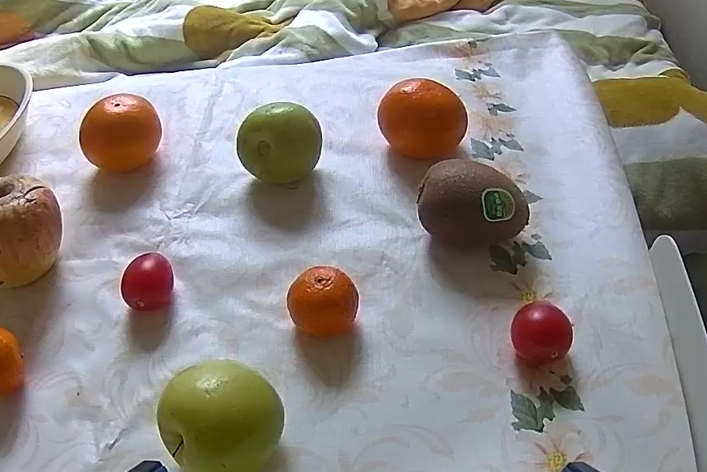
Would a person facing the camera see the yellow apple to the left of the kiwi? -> no
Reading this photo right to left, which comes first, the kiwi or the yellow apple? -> the kiwi
